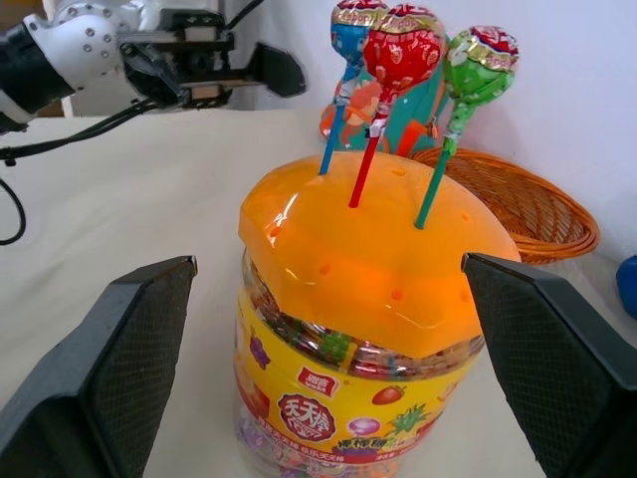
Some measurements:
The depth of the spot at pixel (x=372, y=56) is 14 centimeters.
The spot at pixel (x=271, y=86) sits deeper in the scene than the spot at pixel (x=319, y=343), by 13 centimeters.
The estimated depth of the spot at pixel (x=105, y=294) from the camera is 7 centimeters.
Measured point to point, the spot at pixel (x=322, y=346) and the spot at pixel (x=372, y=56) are 11 centimeters apart.
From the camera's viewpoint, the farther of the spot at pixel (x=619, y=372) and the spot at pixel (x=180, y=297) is the spot at pixel (x=180, y=297).
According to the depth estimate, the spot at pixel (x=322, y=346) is 16 centimeters from the camera.
